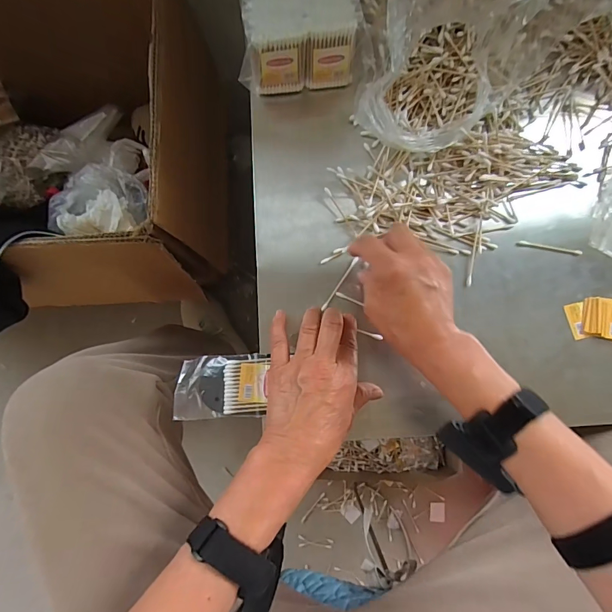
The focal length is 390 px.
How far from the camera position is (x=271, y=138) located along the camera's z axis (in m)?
0.483

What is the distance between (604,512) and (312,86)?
475 mm

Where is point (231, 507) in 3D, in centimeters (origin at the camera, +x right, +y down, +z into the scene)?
(-5.7, 15.3, 29.9)

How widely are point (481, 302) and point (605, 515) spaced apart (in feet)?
0.759

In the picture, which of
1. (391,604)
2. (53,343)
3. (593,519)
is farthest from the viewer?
(53,343)

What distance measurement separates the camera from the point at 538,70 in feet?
1.544

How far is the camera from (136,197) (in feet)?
2.061

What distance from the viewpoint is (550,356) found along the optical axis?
0.430m

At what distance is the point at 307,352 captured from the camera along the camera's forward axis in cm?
36.3

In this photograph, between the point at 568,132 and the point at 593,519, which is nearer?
the point at 593,519

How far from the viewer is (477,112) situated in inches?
16.92

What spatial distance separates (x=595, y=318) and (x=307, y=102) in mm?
407

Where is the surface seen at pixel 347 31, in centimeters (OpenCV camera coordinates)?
(4.2, -27.9, 39.9)

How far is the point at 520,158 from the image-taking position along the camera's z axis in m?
0.445

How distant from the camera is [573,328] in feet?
1.418

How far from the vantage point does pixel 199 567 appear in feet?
0.884

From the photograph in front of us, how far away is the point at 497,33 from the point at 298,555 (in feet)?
3.055

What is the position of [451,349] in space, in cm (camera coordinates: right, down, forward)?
(11.8, 3.6, 32.0)

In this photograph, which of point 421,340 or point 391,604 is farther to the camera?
point 391,604

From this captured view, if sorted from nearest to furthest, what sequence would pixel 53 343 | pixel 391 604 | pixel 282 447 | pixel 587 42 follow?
pixel 282 447 < pixel 391 604 < pixel 587 42 < pixel 53 343

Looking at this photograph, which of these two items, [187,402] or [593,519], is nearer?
[593,519]

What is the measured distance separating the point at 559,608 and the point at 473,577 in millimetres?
68

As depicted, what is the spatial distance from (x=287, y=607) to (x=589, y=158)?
0.581 m
